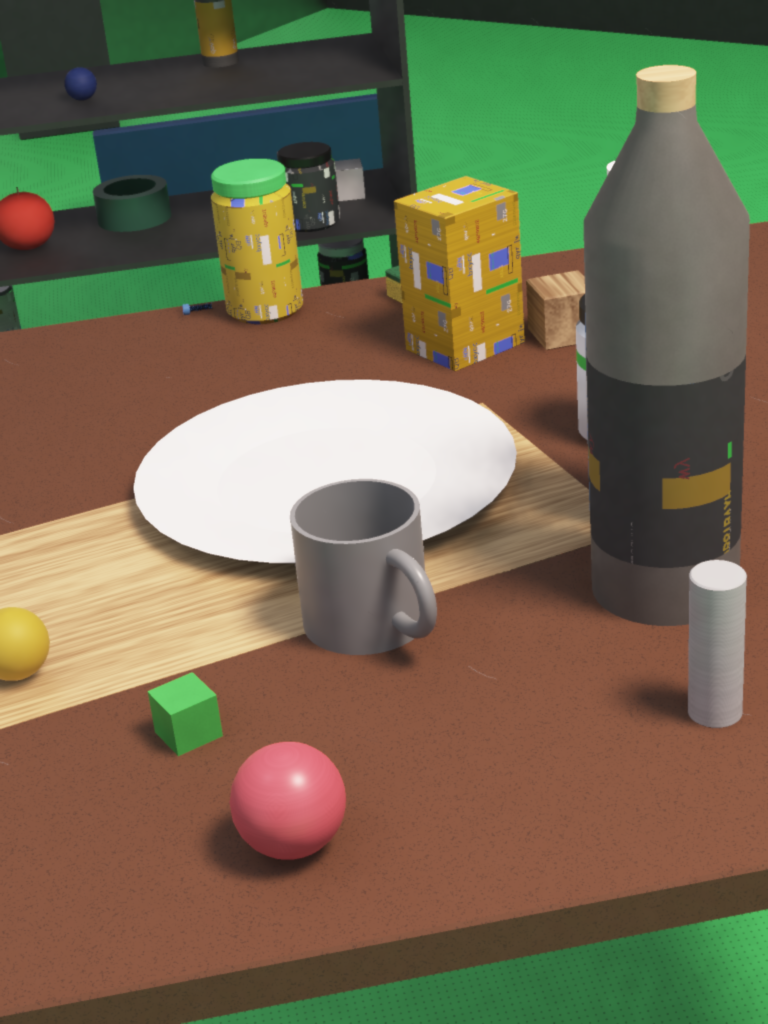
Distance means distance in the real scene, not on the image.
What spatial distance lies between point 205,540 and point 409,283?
33.2cm

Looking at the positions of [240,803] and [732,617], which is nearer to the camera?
[240,803]

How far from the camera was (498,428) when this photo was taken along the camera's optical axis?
3.838 feet

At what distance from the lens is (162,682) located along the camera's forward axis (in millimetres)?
960

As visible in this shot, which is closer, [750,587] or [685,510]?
[685,510]

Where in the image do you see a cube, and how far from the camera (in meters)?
[185,713], 0.890 meters

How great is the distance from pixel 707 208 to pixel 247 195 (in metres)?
0.58

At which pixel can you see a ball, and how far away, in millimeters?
(287, 800), 786 millimeters

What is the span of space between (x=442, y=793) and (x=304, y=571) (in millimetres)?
170

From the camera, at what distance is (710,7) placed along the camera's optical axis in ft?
14.90

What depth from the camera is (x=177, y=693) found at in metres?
0.90

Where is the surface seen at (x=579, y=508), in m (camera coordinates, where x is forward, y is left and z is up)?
(1.094, -0.129, 0.002)

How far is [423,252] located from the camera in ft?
4.17

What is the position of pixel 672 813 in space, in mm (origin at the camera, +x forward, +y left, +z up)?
(825, -143, -150)

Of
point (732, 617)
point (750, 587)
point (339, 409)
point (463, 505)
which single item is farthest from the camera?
point (339, 409)

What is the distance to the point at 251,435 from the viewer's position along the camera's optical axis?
121.0 cm

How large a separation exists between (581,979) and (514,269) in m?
0.73

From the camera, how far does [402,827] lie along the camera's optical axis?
83.2 cm

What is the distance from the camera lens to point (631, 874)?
2.591ft
